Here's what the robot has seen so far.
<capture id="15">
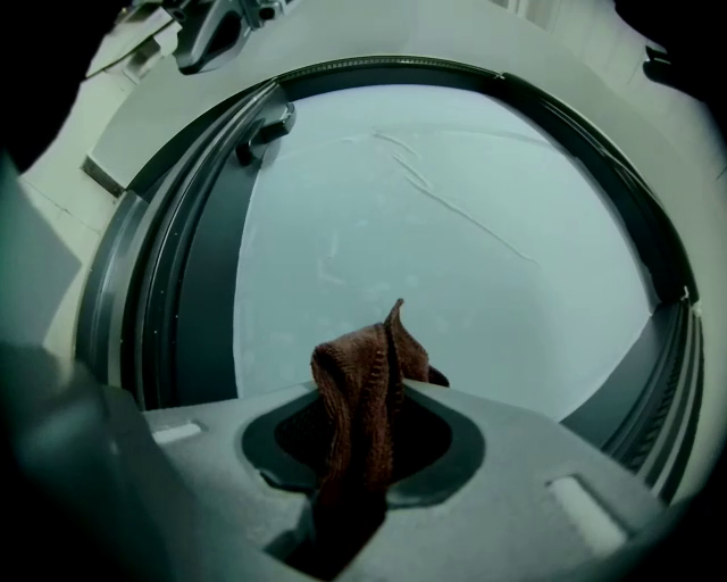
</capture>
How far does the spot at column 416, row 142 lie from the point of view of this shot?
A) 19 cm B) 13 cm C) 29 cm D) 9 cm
A) 19 cm
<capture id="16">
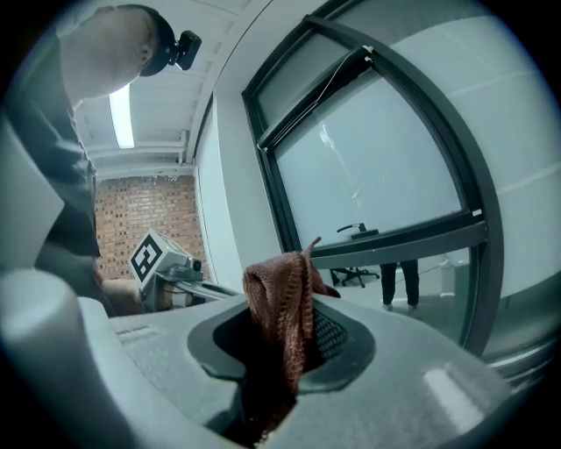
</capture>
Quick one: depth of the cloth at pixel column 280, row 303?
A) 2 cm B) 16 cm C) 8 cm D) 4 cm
C) 8 cm
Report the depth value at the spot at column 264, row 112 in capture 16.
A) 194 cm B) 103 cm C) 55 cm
B) 103 cm
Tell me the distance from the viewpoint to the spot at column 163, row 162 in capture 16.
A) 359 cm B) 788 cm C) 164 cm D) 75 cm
C) 164 cm
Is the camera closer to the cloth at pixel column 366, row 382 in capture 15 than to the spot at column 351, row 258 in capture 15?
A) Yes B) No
A) Yes
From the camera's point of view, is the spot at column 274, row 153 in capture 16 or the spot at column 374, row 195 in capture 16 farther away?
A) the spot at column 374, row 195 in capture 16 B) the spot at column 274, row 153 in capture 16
B) the spot at column 274, row 153 in capture 16
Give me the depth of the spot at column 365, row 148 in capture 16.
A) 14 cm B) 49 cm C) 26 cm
B) 49 cm
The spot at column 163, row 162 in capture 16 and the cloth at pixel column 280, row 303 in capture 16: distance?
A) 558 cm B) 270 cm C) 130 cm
B) 270 cm
